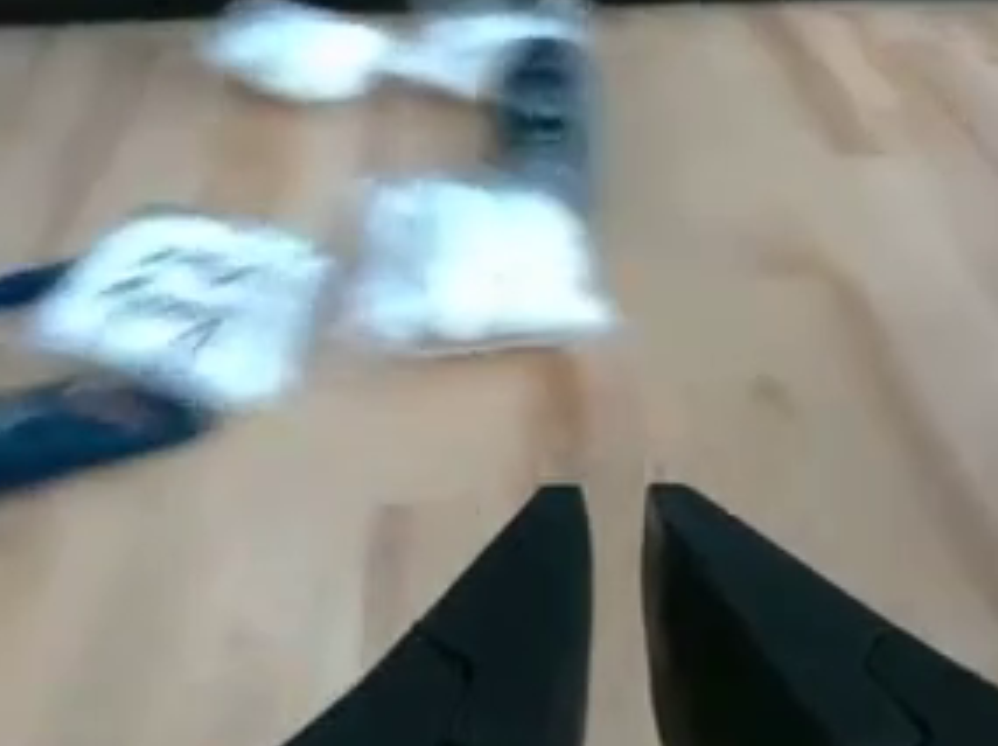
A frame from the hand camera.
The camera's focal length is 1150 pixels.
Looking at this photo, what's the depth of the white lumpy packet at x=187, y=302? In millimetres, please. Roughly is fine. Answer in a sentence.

The white lumpy packet at x=187, y=302 is at a depth of 376 millimeters.

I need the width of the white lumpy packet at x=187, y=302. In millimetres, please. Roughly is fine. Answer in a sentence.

The physical width of the white lumpy packet at x=187, y=302 comes out to 82 millimeters.

